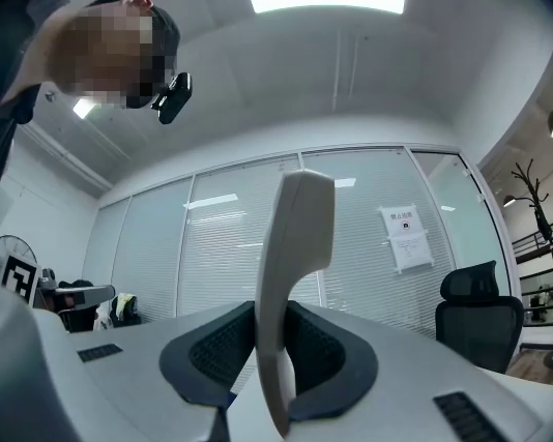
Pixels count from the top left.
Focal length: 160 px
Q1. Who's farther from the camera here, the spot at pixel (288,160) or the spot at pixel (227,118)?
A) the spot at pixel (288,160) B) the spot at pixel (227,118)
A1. B)

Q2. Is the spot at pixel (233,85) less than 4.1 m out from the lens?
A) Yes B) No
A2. A)

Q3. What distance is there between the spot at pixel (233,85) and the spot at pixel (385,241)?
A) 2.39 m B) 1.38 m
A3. A)

